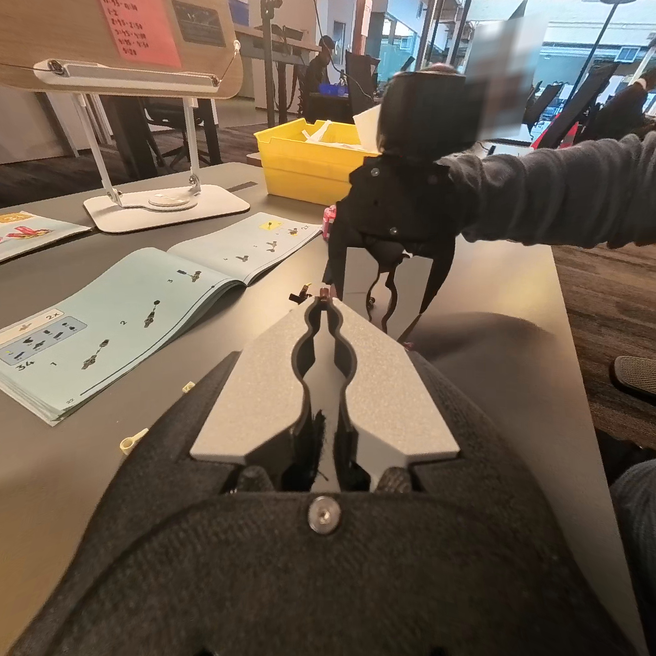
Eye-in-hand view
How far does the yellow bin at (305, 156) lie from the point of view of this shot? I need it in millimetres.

About 477 mm.

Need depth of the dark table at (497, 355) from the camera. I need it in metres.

About 0.259 m.

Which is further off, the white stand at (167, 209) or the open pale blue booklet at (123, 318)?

The white stand.

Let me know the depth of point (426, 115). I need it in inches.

About 4.4 in.

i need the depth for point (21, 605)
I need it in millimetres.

About 117 mm.

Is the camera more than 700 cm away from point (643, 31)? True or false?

False.

